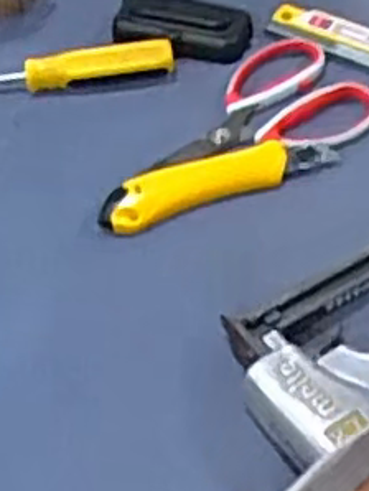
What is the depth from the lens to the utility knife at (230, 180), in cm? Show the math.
Edges: (98, 222), (326, 146)
Physical size across the view ≈ 16.9 cm
Apparent size = √((326 − 98)² + (222 − 146)²) = 240 px
Focal length ≈ 990 px
Depth = focal length × physical size ÷ apparent size = 990 × 16.9 ÷ 240 = 69.7 cm
